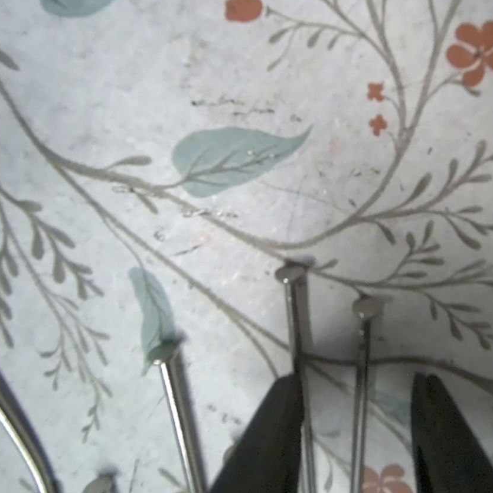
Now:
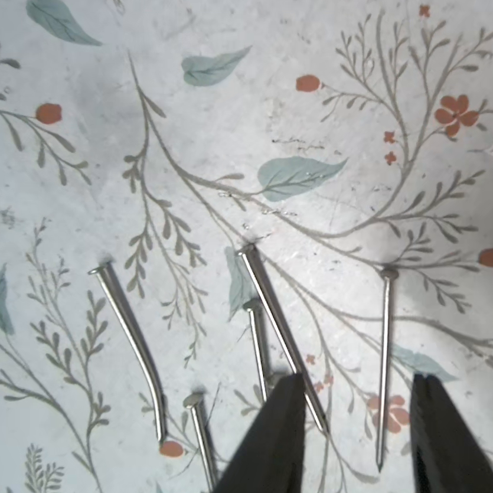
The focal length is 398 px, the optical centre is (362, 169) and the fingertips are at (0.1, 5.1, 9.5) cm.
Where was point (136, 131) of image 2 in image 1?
out of view
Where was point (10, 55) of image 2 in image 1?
out of view
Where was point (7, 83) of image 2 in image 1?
out of view
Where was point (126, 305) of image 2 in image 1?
out of view
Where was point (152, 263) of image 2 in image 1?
[19, 295]
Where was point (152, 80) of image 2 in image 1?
out of view
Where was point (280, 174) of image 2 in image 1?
[207, 155]
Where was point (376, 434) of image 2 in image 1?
out of view
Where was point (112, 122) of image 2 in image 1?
out of view
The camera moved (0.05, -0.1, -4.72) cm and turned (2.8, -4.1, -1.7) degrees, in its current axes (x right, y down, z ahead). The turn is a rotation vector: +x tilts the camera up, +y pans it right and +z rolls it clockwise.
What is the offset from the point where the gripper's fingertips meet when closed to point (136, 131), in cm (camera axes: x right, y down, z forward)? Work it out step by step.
In image 1: out of view, so can't triangulate
Depth by eye ≈ 14.5 cm
Right of the camera = (x - centre x) × depth / focal length = (136 - 362) × 14.5 / 398 = -8.2 cm
Down from the camera = (y - centre y) × depth / focal length = (131 - 169) × 14.5 / 398 = -1.4 cm
From the fingertips = (right, down, depth) - fingertips = (-8.2, -1.4, 14.5) - (0.1, 5.1, 9.5) = (-8.3, -6.5, 5.0) cm
Between the fingers? no
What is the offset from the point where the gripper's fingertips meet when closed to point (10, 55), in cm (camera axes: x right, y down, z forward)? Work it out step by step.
In image 1: out of view, so can't triangulate
Depth by eye ≈ 14.7 cm
Right of the camera ≈ -13.1 cm
Down from the camera ≈ -3.9 cm
From the fingertips = (right, down, depth) - fingertips = (-13.1, -3.9, 14.7) - (0.1, 5.1, 9.5) = (-13.2, -9.0, 5.2) cm
Between the fingers? no
